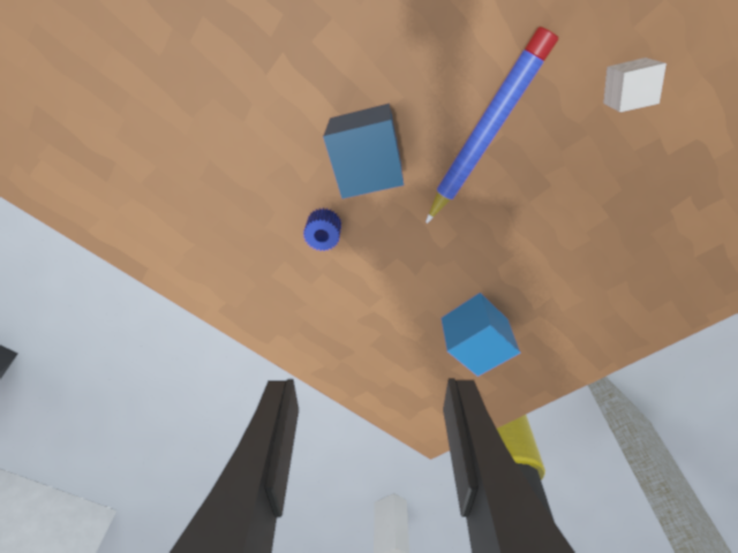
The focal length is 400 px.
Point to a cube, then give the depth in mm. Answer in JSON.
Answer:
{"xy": [479, 335], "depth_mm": 338}

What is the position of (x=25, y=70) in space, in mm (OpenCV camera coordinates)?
(-228, -137, 267)

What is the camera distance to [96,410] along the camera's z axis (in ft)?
6.351

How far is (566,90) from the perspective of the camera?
0.876ft

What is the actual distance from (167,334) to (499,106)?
65.70 inches

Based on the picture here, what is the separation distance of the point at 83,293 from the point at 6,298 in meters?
0.313

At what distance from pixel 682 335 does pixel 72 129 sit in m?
0.557

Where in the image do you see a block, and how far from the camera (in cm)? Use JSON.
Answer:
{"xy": [363, 151], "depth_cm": 25.1}

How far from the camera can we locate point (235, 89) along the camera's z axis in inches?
10.66

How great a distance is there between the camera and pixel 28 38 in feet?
0.839

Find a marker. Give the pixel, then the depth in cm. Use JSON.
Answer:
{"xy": [495, 115], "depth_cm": 26.4}

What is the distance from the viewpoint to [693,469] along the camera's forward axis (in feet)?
7.008

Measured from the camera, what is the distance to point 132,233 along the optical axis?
13.34 inches

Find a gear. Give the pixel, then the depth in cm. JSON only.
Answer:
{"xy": [325, 222], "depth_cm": 30.6}

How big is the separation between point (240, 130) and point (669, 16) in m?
0.281

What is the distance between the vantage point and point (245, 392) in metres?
1.830

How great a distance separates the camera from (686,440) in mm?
1983

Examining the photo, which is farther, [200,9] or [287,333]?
[287,333]

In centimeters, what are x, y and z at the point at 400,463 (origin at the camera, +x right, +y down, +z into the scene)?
(17.1, 100.8, 216.1)

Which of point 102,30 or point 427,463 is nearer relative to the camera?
point 102,30

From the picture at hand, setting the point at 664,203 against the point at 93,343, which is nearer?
the point at 664,203
